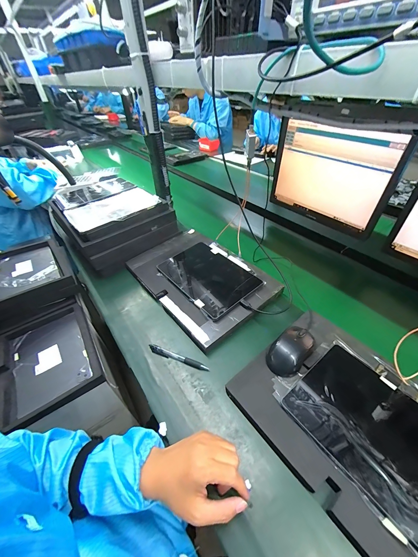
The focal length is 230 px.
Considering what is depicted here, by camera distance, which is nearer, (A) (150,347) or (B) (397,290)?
(A) (150,347)

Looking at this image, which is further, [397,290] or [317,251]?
[317,251]

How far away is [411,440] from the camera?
58.5 centimetres

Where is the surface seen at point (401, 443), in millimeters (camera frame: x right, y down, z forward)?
(502, 431, 596)

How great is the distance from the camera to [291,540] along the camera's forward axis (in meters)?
0.30

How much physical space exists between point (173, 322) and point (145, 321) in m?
0.07

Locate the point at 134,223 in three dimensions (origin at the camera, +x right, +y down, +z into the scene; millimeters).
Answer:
(-218, -162, 669)

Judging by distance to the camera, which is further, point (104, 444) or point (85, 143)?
point (85, 143)

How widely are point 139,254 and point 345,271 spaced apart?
2.256 feet

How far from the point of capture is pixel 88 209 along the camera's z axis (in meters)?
0.69

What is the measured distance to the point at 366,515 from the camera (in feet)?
0.95

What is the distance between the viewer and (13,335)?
63.8 cm

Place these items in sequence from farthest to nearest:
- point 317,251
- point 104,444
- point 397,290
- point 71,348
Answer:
point 317,251 > point 397,290 > point 71,348 > point 104,444

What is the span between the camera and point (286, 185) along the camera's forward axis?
97.3 cm

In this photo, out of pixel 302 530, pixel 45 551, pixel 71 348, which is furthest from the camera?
pixel 71 348

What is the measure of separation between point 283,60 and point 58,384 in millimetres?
782

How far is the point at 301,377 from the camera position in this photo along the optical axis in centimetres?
41.2

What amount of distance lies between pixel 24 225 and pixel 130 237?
67.1cm

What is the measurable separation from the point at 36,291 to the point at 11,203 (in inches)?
19.98

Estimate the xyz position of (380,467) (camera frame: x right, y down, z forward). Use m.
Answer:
(0.237, 0.262, 0.315)

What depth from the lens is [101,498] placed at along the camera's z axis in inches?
12.30

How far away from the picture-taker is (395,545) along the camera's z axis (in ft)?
0.88

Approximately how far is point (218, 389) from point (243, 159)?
5.531ft
